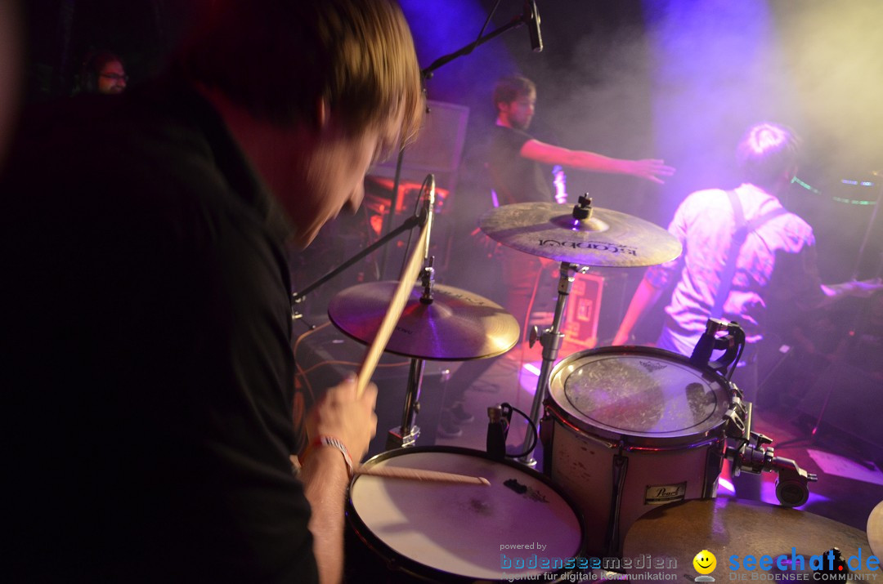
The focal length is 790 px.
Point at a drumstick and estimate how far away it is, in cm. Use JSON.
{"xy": [393, 311], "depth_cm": 125.4}
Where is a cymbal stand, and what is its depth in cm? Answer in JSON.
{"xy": [549, 352], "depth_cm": 151.4}
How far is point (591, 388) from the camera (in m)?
1.30
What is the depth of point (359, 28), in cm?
73.5
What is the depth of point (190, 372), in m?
0.64
